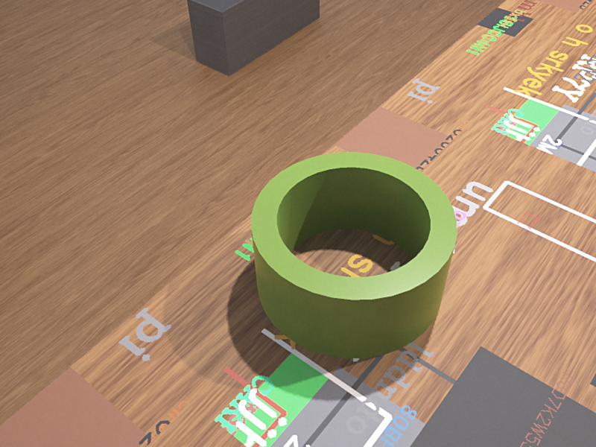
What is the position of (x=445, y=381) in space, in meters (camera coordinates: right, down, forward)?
(0.071, 0.076, 0.300)

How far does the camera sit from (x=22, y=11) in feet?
7.854

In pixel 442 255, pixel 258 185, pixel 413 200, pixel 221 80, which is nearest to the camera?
pixel 442 255

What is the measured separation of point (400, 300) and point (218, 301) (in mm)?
104

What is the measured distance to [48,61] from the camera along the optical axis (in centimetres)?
214.1

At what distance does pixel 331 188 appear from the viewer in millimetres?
347

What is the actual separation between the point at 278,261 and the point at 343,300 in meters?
0.036

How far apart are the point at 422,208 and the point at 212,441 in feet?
0.500

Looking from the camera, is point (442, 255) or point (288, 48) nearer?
point (442, 255)

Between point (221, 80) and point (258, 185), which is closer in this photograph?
point (258, 185)

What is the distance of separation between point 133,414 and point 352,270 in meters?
0.137

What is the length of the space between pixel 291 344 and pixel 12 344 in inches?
47.91

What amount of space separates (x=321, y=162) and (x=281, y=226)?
0.137ft

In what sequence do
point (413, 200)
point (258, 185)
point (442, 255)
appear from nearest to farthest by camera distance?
point (442, 255)
point (413, 200)
point (258, 185)

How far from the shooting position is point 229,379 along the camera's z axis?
30.3 centimetres

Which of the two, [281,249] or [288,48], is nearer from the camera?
[281,249]

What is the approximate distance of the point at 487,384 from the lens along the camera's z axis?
299 millimetres

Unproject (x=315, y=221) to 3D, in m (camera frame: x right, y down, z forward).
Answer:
(0.010, -0.001, 0.360)

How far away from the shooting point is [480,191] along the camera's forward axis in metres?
0.391

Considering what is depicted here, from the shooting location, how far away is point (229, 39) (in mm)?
1972

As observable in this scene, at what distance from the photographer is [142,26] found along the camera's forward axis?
229.5 centimetres

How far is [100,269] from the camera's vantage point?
1.491 meters

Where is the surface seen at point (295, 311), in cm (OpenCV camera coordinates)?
(-0.1, 4.1, 29.6)
